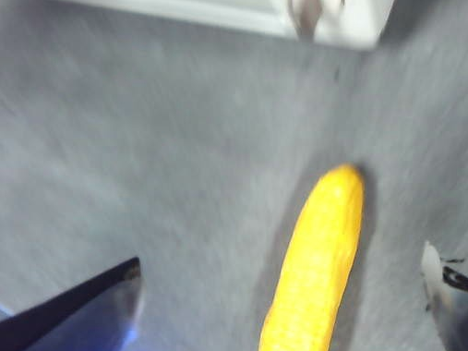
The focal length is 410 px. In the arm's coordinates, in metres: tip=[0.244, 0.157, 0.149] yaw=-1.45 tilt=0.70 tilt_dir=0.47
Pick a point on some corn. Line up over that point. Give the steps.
Corn: at (317, 274)
Going straight down, the gripper lands at: (339, 286)
Gap right in the picture ≈ -0.011 m
Gap up in the picture ≈ 0.006 m
Picture right, in the arm's axes = (cos(yaw), sin(yaw)) = (cos(-1.45), sin(-1.45)) = (0.121, -0.993)
Picture up, in the arm's axes = (-sin(yaw), cos(yaw)) = (0.993, 0.121)
Move = gap right · picture right + gap up · picture up = -0.011 · (0.121, -0.993) + 0.006 · (0.993, 0.121) = (0.005, 0.012) m
Goal = tip + move = (0.244, 0.157) + (0.005, 0.012) = (0.249, 0.169) m
Distance to move = √(0.005² + 0.012²) = 0.013 m
Lined up before the move (within 0.02 m)? 0.013 < 0.02, so yes
